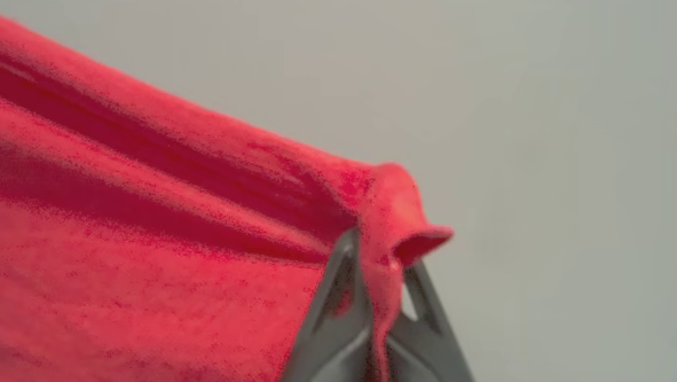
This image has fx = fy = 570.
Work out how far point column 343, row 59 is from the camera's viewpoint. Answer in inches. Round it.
14
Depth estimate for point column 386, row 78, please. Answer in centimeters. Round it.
36
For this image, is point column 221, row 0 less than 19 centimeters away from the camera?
Nope.
